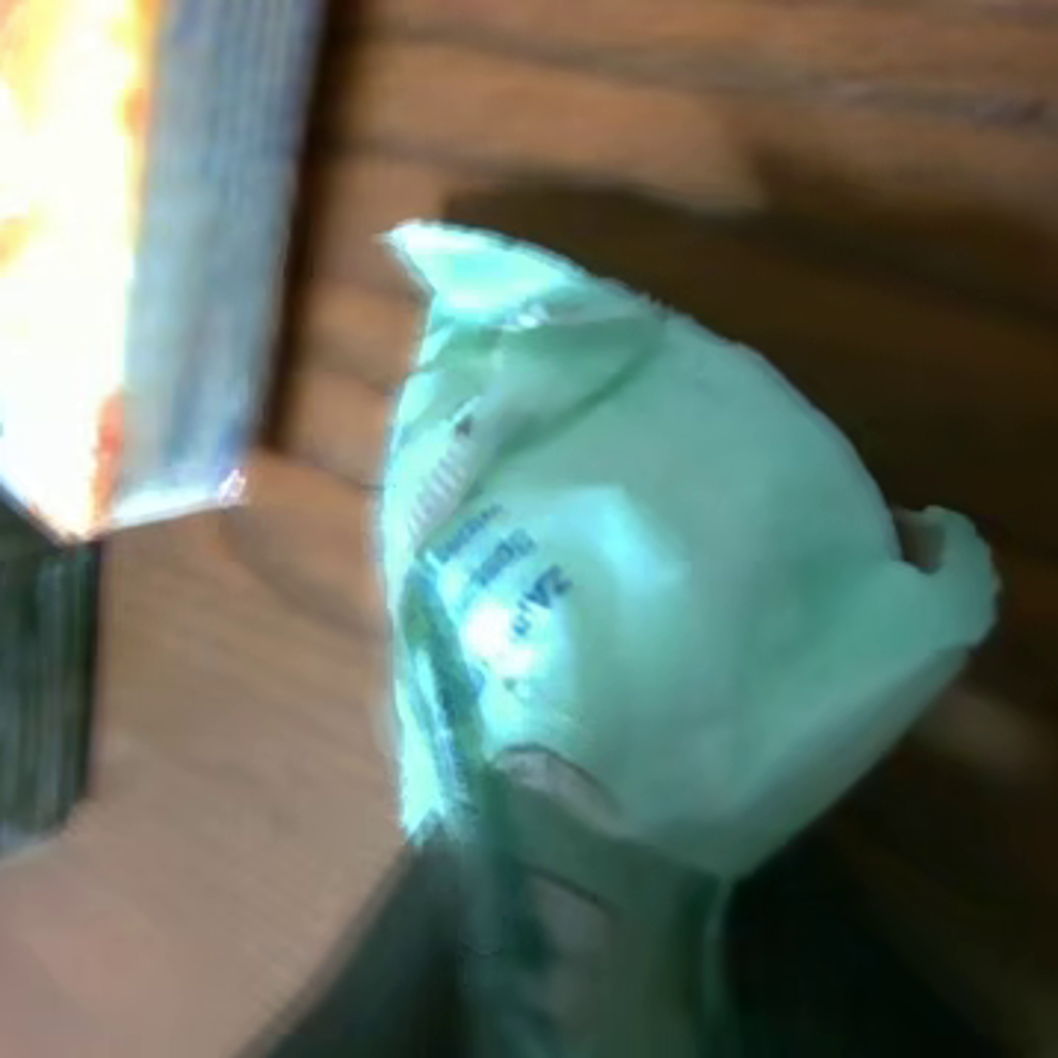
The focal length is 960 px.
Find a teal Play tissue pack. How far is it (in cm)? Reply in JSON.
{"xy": [678, 645], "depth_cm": 7.0}
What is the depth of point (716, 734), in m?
0.071
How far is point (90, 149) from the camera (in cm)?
9.2
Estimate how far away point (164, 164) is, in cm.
9.5
